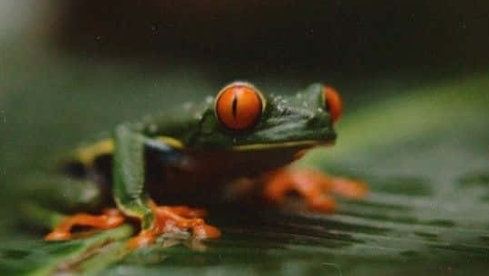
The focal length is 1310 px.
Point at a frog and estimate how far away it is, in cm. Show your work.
Pixel: (196, 164)
Edges: (35, 206), (333, 132)
Size in pixels = sqrt((333 - 35)^2 + (206 - 132)^2) = 307 px
Real size ≈ 4.2 cm
Distance = focal length * real size / size in pixels = 1310 * 4.2 / 307 = 17.9 cm
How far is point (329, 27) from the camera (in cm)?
21.6
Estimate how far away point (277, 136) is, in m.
0.171
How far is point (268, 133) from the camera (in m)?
0.172
